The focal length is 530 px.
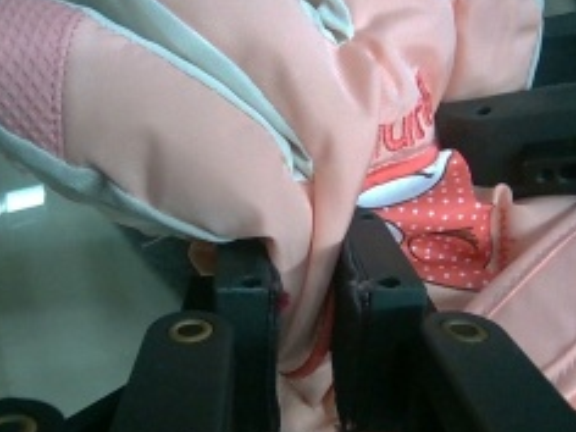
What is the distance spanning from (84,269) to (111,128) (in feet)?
0.350

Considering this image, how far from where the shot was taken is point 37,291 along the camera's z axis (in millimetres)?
155

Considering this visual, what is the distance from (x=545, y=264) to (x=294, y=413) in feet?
0.170

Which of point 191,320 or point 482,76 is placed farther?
point 482,76

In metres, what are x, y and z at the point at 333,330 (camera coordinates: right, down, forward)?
(0.007, 0.019, 0.090)

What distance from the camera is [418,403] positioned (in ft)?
0.236

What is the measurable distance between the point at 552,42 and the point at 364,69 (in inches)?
2.10

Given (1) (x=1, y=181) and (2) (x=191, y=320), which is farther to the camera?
(1) (x=1, y=181)

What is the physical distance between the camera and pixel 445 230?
0.099m

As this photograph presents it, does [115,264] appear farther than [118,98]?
Yes

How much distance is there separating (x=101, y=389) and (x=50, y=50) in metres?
0.117

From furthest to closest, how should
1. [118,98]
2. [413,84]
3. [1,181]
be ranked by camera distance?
[1,181], [413,84], [118,98]

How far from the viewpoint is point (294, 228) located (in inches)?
3.19

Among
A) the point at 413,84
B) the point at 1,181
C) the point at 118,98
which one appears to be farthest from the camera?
the point at 1,181

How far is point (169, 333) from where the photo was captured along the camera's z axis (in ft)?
0.224

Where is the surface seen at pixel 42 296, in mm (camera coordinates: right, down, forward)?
(-75, 24, 155)

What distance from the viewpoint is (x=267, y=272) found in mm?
78

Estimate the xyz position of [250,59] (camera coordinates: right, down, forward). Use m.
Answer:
(-0.006, -0.022, 0.076)

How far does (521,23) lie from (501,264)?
46mm

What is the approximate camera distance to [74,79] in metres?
0.066

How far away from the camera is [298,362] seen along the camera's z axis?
95 millimetres

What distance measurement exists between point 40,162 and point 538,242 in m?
0.083

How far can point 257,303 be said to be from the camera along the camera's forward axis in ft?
0.246
